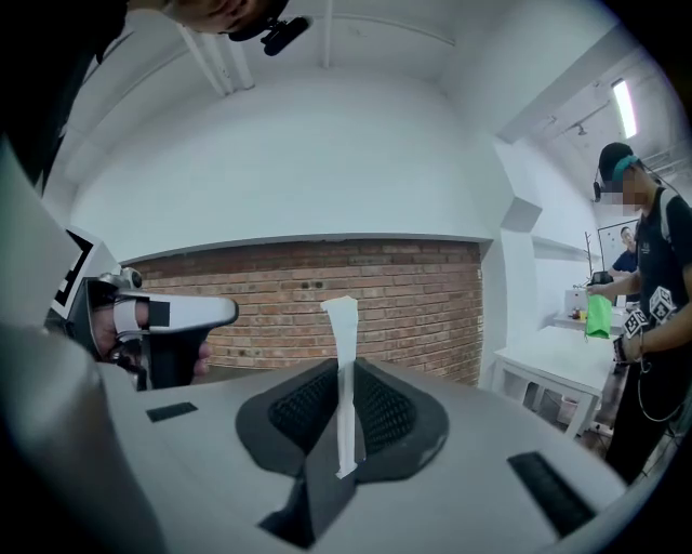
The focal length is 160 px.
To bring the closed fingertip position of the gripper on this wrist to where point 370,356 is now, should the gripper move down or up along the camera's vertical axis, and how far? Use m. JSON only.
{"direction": "down", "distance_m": 0.366}

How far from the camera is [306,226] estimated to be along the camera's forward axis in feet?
2.254

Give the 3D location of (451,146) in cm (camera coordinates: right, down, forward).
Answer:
(70.5, -87.8, 82.1)

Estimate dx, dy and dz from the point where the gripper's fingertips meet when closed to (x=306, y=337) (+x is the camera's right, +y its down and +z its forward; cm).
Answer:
(-19.6, 25.2, 67.6)

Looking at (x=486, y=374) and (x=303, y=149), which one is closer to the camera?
(x=303, y=149)

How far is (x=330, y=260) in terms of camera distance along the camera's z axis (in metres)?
0.822

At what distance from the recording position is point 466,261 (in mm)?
904

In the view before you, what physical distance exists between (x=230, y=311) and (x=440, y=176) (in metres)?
1.102

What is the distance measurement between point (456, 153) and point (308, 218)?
107.8 centimetres

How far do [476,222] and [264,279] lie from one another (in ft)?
4.018

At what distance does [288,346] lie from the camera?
0.770 metres

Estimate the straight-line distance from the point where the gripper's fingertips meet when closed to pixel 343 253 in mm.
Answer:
743

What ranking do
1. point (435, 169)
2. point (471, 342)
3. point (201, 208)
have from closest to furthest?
point (201, 208) < point (435, 169) < point (471, 342)

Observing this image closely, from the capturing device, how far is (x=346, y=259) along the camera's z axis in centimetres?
83.0

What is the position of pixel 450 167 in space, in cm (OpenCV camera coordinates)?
(63.7, -67.5, 80.1)

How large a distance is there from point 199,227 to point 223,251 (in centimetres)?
18.0

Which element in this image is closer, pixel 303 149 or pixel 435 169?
pixel 303 149

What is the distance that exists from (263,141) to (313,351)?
3.829 feet

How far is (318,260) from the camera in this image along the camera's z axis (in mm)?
816

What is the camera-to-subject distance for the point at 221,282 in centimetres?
75.9

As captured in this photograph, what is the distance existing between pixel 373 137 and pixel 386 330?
1.071 metres

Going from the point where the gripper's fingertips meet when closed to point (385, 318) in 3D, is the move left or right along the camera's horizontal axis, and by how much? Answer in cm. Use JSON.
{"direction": "right", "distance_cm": 20.7}

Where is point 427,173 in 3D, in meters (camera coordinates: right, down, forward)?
(0.452, -0.576, 0.776)

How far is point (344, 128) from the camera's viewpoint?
74.6cm

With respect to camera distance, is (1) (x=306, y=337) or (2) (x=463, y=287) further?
(2) (x=463, y=287)

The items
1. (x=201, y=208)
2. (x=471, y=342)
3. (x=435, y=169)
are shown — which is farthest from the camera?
(x=471, y=342)

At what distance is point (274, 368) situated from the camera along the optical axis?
753mm
